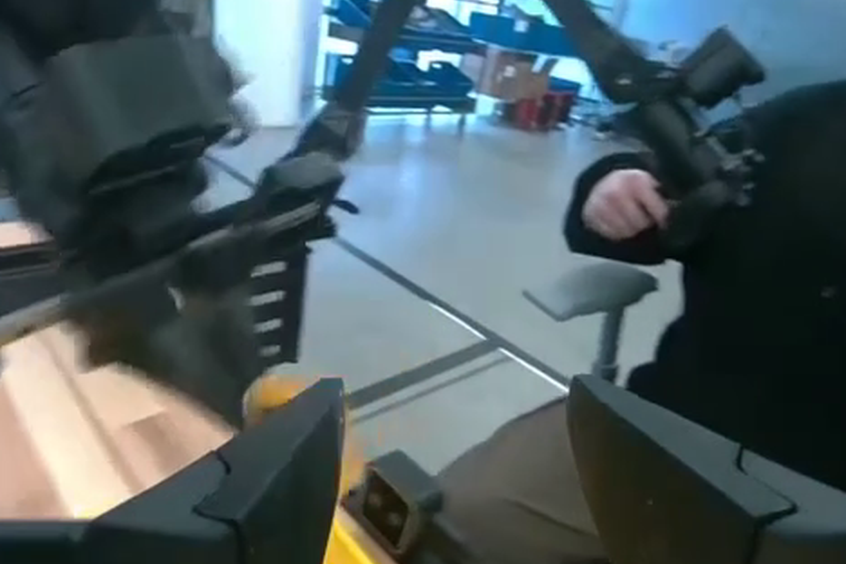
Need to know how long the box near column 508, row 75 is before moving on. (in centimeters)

Maybe 84.6 centimeters.

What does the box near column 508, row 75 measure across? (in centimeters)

Close to 41.6 centimeters.

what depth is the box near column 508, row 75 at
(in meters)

5.386 meters.

